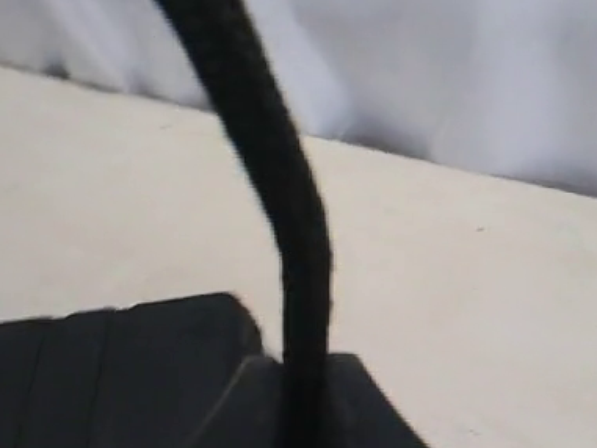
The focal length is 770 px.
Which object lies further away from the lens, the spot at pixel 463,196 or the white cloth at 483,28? the spot at pixel 463,196
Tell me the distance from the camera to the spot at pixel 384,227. ~0.514 m
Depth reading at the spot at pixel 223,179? ~0.576 m
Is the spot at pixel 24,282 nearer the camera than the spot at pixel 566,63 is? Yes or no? no
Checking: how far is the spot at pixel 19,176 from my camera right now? ~0.631 m
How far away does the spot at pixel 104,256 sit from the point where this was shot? ~0.553 m
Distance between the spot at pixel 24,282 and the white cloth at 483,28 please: ~0.356 m
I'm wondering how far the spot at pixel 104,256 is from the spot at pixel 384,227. ~0.202 m
